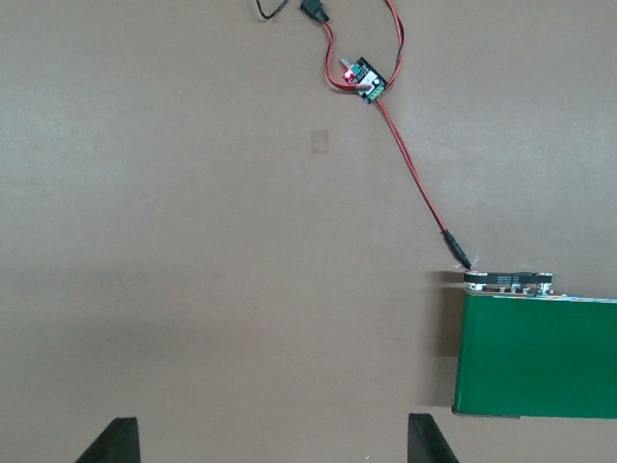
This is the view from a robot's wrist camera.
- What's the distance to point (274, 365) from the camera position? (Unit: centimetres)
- Maybe 61.3 cm.
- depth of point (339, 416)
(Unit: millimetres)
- Depth: 621 mm.
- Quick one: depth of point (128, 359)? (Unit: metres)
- The depth is 0.606 m.
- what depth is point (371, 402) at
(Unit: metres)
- 0.620 m or so.
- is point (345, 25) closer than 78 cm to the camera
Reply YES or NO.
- YES.
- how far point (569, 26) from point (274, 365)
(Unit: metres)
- Looks like 0.584 m.
